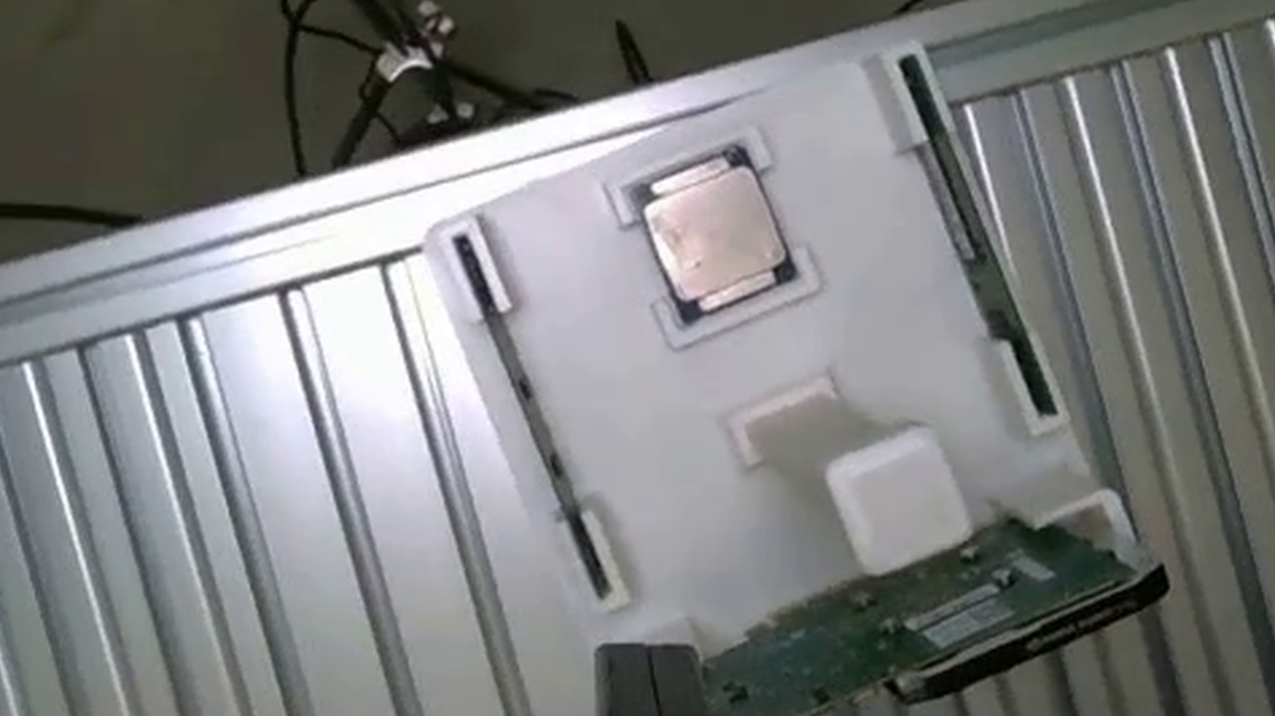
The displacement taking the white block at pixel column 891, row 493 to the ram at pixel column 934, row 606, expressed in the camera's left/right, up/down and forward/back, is 4.2 cm right, 5.5 cm down and 9.3 cm forward.
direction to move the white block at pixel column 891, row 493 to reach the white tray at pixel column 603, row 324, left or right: left
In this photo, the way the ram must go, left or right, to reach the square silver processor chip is left.
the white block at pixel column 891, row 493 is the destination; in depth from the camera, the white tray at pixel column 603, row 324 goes closer
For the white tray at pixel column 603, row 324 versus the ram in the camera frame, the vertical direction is up.
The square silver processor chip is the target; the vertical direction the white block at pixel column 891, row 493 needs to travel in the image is up.
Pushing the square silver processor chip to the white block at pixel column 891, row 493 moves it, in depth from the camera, closer
